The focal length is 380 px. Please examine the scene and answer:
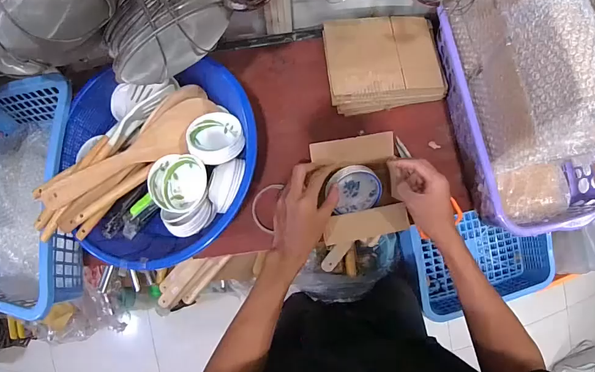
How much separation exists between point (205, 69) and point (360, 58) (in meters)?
0.270

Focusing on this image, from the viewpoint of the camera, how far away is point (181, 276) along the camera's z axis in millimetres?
935

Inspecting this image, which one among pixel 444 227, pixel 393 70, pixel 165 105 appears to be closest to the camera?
pixel 444 227

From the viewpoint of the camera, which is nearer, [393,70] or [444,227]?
[444,227]

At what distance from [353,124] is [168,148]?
33.0 centimetres

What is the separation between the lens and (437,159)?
0.645 m

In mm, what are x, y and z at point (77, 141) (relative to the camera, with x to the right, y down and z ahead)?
(-383, -65, 569)

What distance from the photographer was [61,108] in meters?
0.524

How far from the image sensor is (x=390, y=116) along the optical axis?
680mm

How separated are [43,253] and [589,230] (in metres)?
1.312

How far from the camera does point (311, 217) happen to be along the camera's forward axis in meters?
0.520

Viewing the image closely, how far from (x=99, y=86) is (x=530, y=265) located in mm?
1193

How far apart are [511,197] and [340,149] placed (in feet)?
0.925

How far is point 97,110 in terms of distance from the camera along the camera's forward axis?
586mm

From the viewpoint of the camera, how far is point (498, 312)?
0.416 m

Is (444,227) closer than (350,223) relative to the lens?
Yes

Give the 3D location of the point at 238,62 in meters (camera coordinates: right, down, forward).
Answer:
(-0.119, -0.242, 0.716)

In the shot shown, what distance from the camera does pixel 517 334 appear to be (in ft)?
1.295

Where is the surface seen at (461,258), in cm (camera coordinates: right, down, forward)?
(22.0, 10.3, 47.3)

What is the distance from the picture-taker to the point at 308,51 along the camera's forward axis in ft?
2.326

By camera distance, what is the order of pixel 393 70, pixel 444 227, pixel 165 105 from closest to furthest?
pixel 444 227 → pixel 165 105 → pixel 393 70

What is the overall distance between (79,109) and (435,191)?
58.0 centimetres
